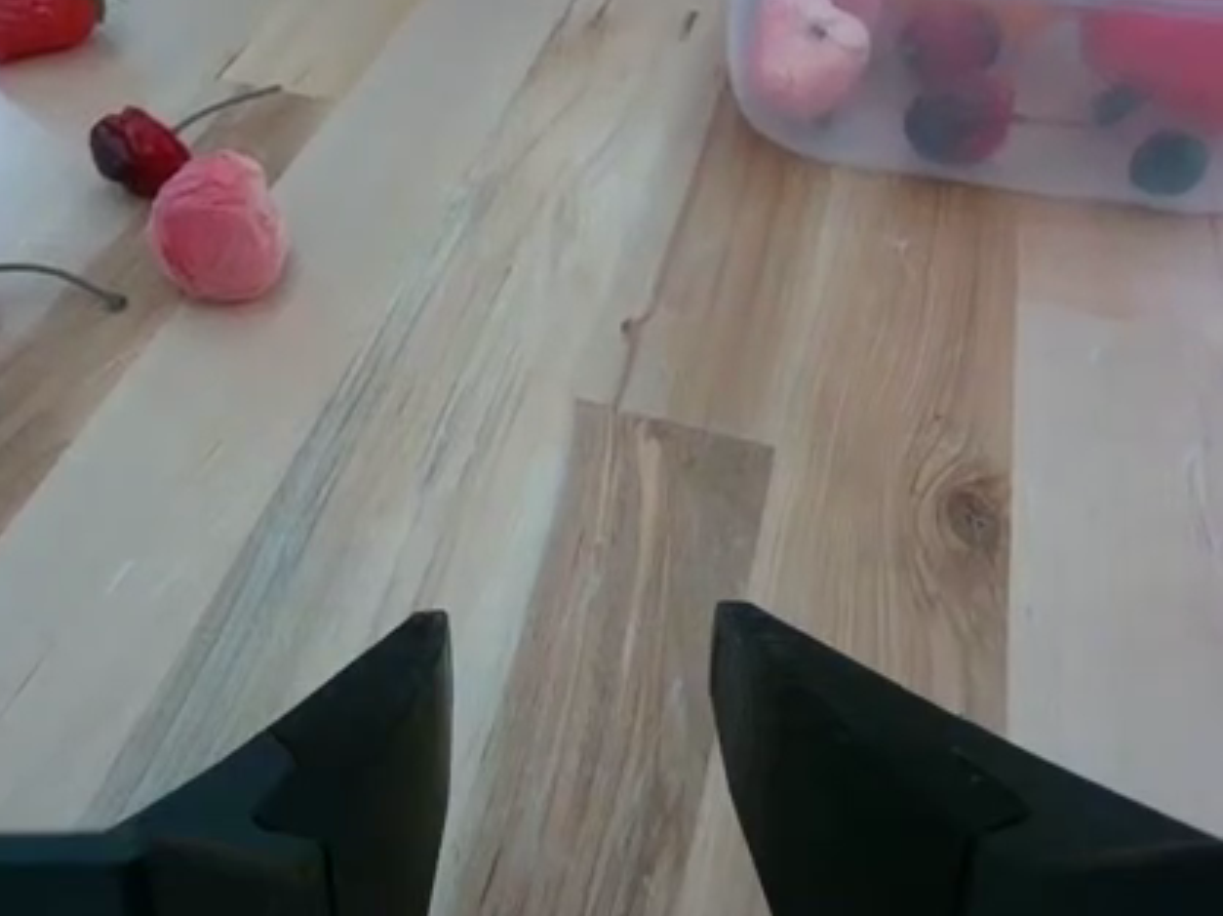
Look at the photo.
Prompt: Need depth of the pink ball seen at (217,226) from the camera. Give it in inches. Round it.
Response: 8 inches

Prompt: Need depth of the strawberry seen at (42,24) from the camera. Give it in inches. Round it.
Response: 10 inches

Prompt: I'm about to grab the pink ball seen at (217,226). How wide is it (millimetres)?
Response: 27 millimetres

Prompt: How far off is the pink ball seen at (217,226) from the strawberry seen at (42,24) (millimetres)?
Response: 122 millimetres

